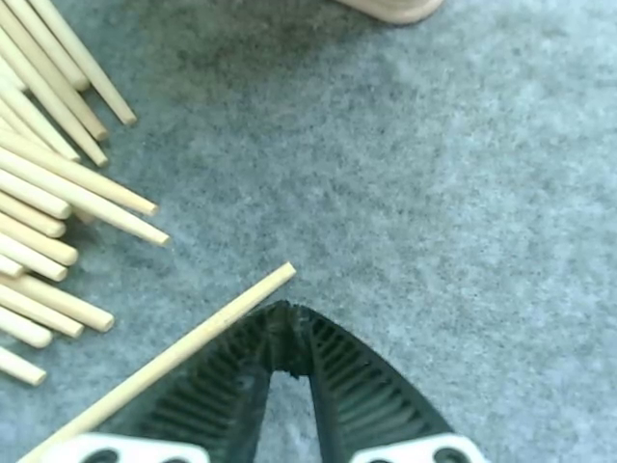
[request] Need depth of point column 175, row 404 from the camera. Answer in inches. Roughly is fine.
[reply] 3
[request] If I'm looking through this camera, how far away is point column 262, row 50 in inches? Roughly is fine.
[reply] 6
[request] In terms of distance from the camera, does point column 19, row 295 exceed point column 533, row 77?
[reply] no
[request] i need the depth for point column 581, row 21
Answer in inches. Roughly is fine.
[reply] 6
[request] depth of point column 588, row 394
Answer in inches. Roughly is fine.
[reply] 5
